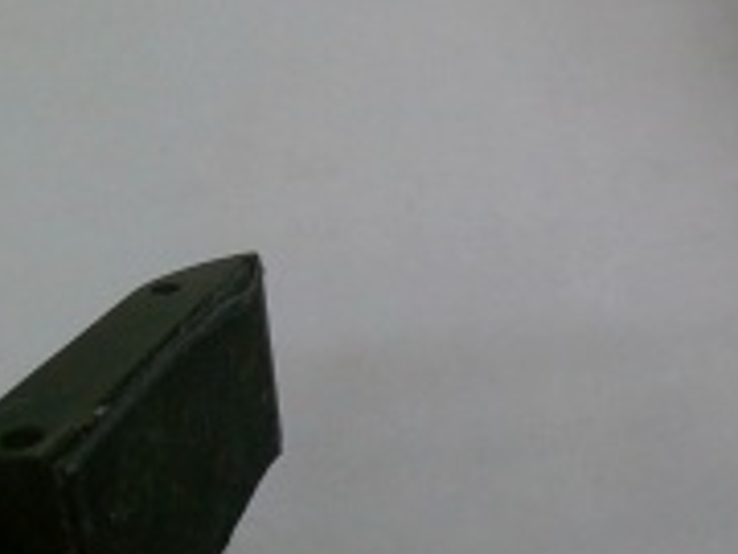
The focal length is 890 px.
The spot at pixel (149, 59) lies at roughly 231 mm from the camera.
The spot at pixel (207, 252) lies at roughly 181 mm from the camera.
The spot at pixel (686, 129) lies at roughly 192 mm from the camera.
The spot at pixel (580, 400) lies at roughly 145 mm from the camera.
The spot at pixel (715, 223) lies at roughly 170 mm from the camera.
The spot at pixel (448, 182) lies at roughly 187 mm from the camera.
